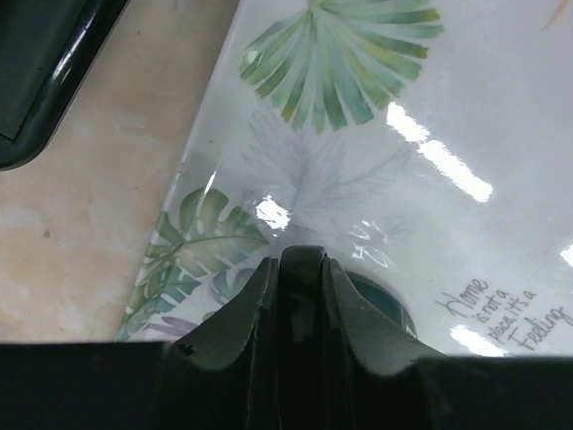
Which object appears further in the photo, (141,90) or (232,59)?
(141,90)

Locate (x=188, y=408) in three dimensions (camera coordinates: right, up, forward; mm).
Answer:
(-9, -18, 40)

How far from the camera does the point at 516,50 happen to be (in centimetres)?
14.2

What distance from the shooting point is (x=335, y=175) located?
171 millimetres

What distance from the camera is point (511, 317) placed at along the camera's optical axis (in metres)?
0.194

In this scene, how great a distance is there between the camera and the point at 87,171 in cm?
19.0

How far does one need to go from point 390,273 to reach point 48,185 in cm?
15.9

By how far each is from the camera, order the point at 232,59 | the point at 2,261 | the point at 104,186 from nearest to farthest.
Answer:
1. the point at 232,59
2. the point at 104,186
3. the point at 2,261

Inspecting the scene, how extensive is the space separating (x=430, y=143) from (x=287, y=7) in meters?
0.072

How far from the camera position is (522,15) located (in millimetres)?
137

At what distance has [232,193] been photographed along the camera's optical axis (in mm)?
181

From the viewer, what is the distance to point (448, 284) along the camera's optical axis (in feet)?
0.622

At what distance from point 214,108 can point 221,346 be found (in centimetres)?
9.9

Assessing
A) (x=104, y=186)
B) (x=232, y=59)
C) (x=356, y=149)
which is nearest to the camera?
(x=232, y=59)

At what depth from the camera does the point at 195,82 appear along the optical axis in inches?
6.53

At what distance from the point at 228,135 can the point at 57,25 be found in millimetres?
68

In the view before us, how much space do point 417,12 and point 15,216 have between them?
197 millimetres

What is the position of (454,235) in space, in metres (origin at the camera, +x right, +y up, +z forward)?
(0.071, -0.009, 0.178)

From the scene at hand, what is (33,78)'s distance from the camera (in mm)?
123

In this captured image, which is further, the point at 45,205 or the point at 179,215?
the point at 45,205

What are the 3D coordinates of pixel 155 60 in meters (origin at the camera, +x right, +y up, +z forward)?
(-0.050, 0.059, 0.163)

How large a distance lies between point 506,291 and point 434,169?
71 millimetres

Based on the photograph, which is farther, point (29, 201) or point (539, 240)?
point (29, 201)
